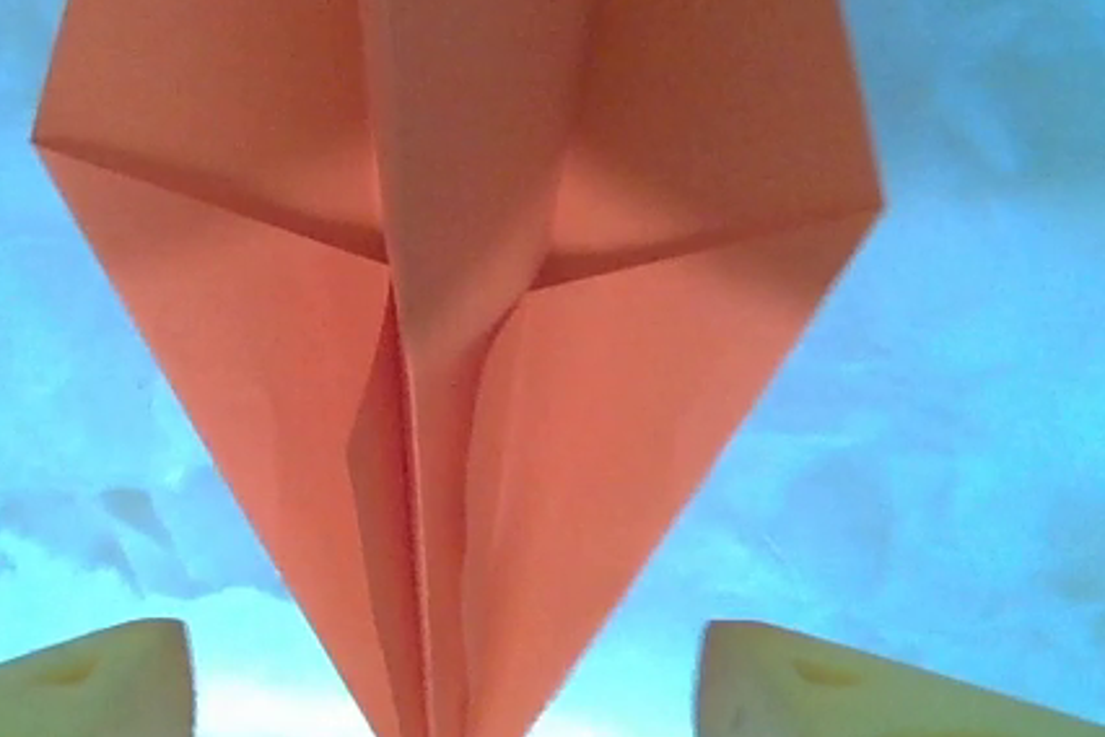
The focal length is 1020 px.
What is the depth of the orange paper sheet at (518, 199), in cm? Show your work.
Real size ≈ 10.5 cm
Edge pixels: (116, 290), (865, 121)
Size in pixels = √((865 − 116)² + (290 − 121)²) = 768 px
Depth = focal length × real size ÷ size in pixels = 1020 × 10.5 ÷ 768 = 13.9 cm
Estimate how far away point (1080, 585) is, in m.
0.167
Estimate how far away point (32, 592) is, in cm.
18.8
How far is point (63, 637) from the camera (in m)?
0.188
